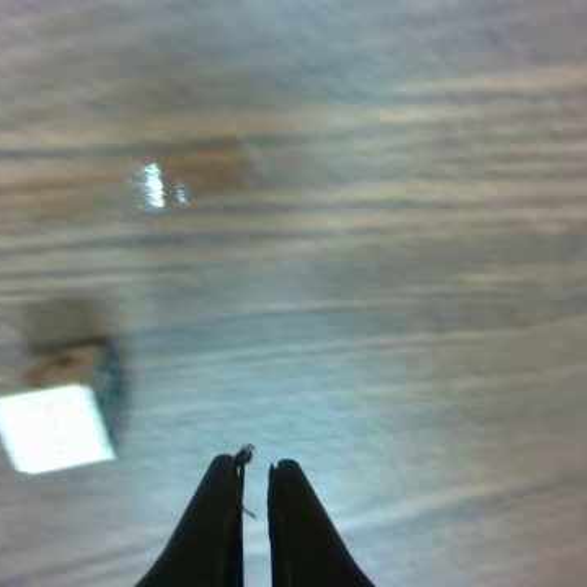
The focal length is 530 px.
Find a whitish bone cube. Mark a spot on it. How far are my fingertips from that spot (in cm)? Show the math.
Where the fingertips would meet: pixel (269, 485), depth ≈ 9.5 cm
Whitish bone cube: pixel (49, 418), depth ≈ 16.7 cm
Ahead = object depth − fingertip depth = 16.7 − 9.5 = 7.2 cm
Right of the fingertips ≈ -7.0 cm
Down from the fingertips ≈ 0.5 cm
Total distance = √(ahead² + right² + down²) = √(7.2² + (-7.0)² + 0.5²) = 10.1 cm
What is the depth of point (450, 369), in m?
0.205
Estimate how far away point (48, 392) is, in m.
0.164
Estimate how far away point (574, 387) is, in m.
0.211
